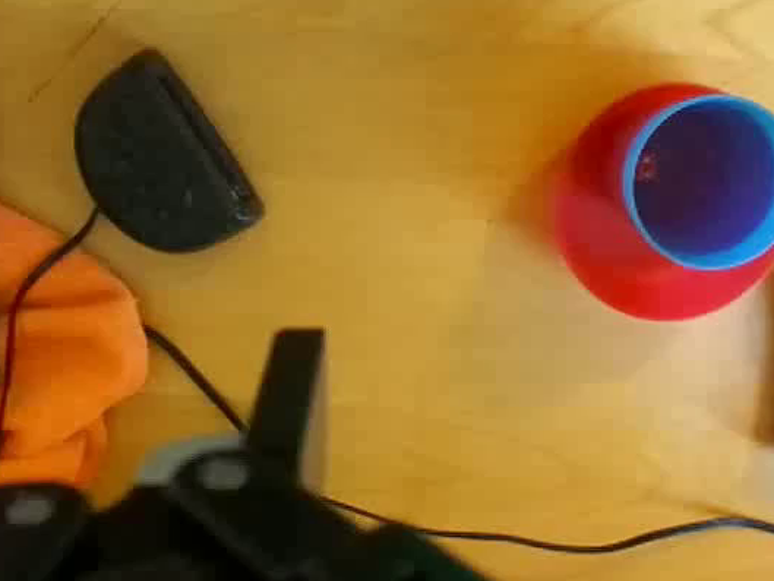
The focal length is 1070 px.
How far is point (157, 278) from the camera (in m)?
0.566
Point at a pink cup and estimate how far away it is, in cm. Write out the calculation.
Position in the image: (612, 240)
Endpoints: (619, 311), (727, 94)
Size in pixels = sqrt((727 - 619)**2 + (311 - 94)**2) = 242 px
True size ~ 11.5 cm
Distance = focal length * true size / size in pixels = 1070 * 11.5 / 242 = 50.8 cm
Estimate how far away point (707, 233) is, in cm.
50.5
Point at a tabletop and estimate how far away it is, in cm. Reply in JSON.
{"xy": [404, 212], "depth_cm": 56.8}
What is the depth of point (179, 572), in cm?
11.1
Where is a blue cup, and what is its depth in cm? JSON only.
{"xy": [713, 180], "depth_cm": 51.8}
